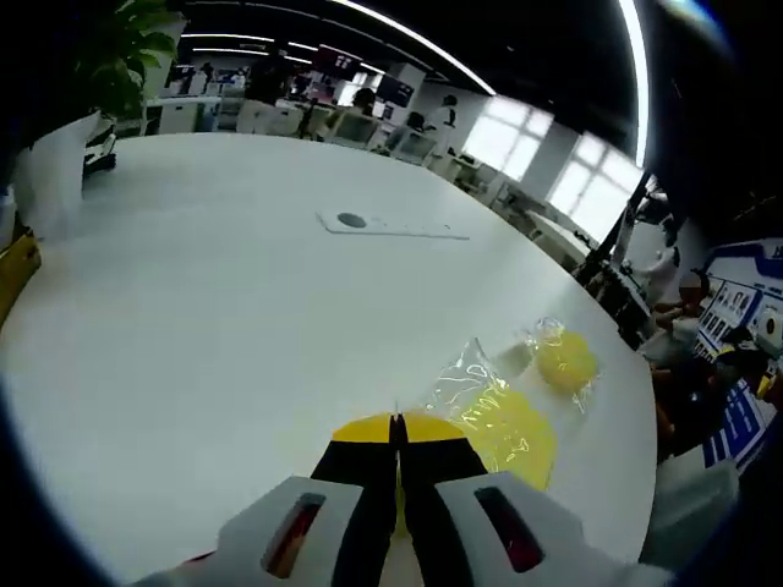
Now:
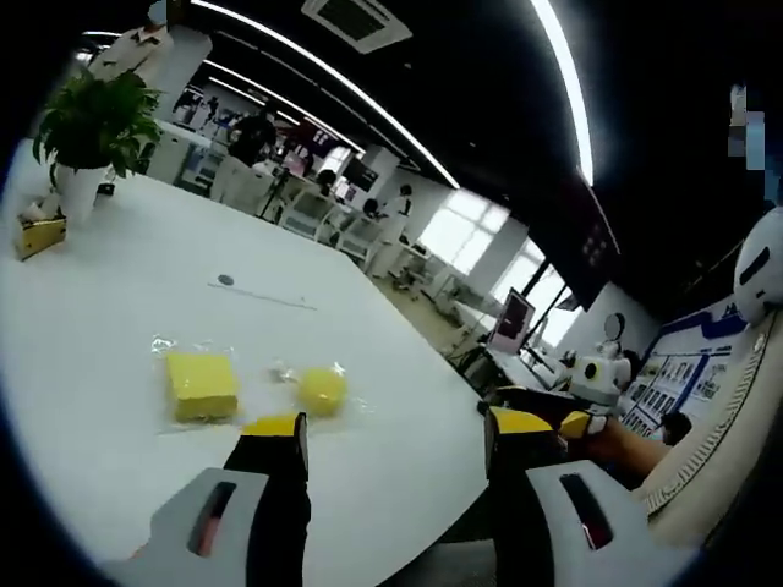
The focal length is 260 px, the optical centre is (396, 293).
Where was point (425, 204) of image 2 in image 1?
[465, 114]
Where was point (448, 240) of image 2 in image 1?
[494, 148]
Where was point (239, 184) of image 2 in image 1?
[265, 126]
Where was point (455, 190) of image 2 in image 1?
[492, 97]
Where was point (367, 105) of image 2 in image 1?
[381, 24]
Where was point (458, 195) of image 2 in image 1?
[495, 102]
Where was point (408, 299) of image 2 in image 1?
hidden
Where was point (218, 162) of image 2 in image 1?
[235, 112]
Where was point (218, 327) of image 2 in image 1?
[399, 307]
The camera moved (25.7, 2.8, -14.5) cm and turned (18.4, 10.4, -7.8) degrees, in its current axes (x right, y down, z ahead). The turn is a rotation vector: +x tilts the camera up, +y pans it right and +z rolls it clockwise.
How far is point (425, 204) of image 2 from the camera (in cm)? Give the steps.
In image 1: (465, 114)
Lens distortion: too large to triangulate
Depth by eye: about 628.6 cm
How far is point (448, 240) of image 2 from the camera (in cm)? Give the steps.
In image 1: (494, 148)
Lens distortion: too large to triangulate
Depth by eye: about 578.6 cm
